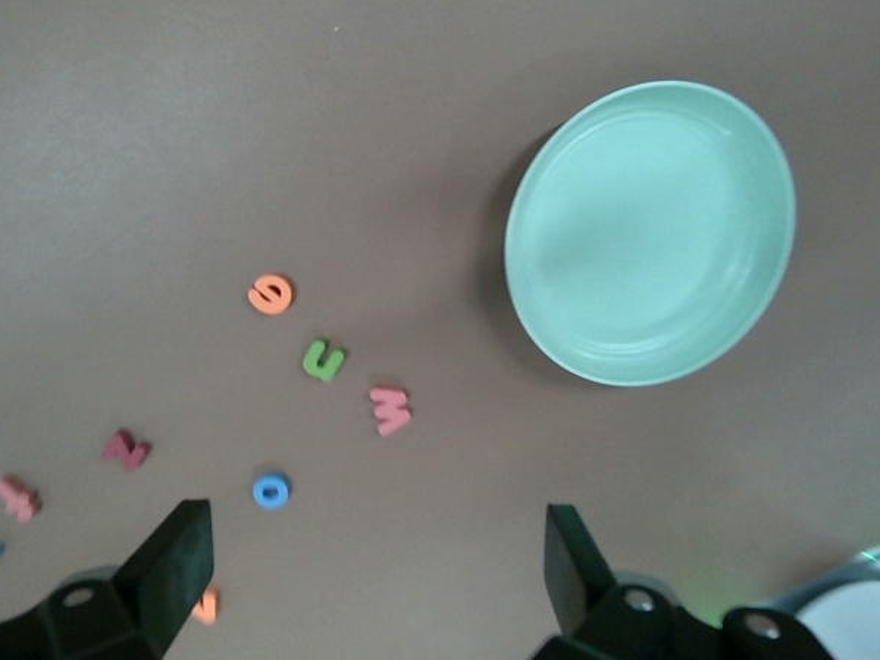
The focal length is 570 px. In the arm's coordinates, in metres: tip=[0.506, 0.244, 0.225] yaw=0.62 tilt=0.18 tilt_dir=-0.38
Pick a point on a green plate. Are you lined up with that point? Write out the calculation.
Green plate: at (651, 231)
Spot straight below the gripper: (367, 308)
Offset right in the picture ≈ 0.195 m
Offset up in the picture ≈ 0.048 m
Picture right, in the arm's axes = (cos(yaw), sin(yaw)) = (cos(0.62), sin(0.62)) = (0.814, 0.581)
Picture up, in the arm's axes = (-sin(yaw), cos(yaw)) = (-0.581, 0.814)
Move = offset right × picture right + offset up × picture up = 0.195 × (0.814, 0.581) + 0.048 × (-0.581, 0.814) = (0.131, 0.152) m
Goal = tip + move = (0.506, 0.244) + (0.131, 0.152) = (0.637, 0.396) m
Distance to move = √(0.131² + 0.152²) = 0.201 m
Lined up (within 0.02 m)? 0.201 ≥ 0.02, so no
